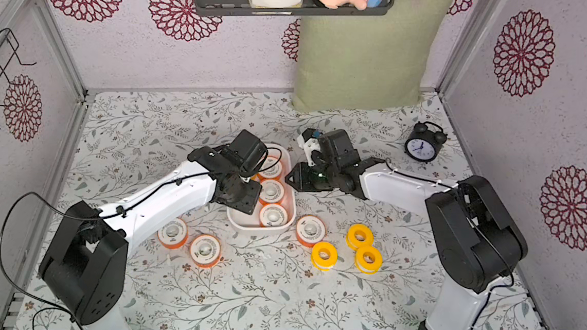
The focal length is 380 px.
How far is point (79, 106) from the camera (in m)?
1.267
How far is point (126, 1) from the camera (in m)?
1.041
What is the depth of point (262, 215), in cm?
94.0
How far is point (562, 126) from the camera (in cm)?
82.4
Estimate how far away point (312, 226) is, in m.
0.929
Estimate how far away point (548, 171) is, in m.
0.862
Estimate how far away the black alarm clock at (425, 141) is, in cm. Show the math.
Edges: (415, 159), (435, 123)
True size ≈ 11.2 cm
Apparent size = √((435 - 415)² + (159 - 123)²) = 41 px
Depth = focal length · true size / apparent size = 380 · 11.2 / 41 = 103.8 cm
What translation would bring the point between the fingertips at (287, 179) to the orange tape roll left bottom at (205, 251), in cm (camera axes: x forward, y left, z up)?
-6.5, 20.1, -16.0
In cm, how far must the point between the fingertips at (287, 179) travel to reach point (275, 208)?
7.9
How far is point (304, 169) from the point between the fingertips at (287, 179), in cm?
10.6
